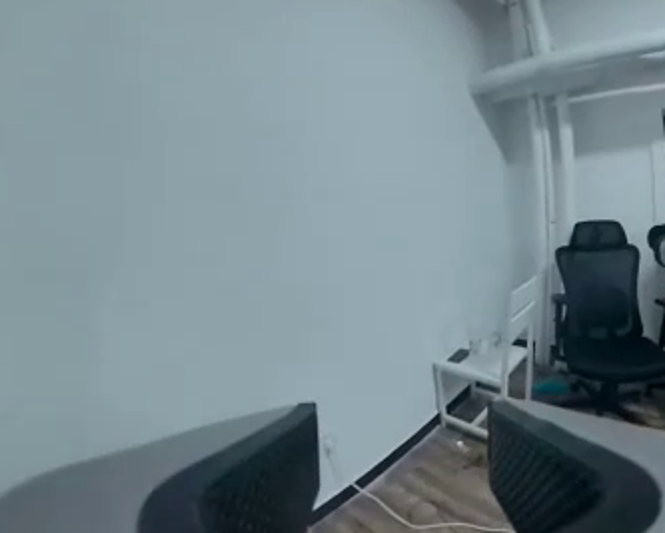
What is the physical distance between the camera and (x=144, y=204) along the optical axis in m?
0.77

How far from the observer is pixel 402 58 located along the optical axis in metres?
1.27

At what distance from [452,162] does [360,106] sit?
68.7cm

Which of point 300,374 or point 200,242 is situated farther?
point 300,374

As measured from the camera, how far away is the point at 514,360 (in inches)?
51.42

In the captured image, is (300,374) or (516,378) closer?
(300,374)

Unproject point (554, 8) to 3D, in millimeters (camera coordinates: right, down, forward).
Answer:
(1398, -1805, 1281)

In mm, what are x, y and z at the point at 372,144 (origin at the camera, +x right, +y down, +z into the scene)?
(154, -513, 1197)

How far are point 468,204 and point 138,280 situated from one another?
1649mm

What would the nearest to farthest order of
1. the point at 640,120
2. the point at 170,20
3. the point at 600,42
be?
the point at 170,20
the point at 600,42
the point at 640,120

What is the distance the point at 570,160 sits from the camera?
1480 millimetres

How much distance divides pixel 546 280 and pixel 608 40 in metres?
1.58

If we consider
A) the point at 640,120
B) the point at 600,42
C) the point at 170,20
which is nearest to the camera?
the point at 170,20

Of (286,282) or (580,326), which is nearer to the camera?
(286,282)

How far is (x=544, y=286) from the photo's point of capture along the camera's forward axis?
1770 millimetres

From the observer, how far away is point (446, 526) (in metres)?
0.92

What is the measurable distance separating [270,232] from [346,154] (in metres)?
0.43

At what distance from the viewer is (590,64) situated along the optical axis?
105.4cm

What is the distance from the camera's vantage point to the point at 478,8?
1.72 meters

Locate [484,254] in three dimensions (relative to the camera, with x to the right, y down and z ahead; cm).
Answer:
(98.8, -7.9, 178.8)

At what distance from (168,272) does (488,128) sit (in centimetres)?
206.2

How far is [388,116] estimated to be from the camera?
1.24 meters

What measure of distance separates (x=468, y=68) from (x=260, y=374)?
2112mm
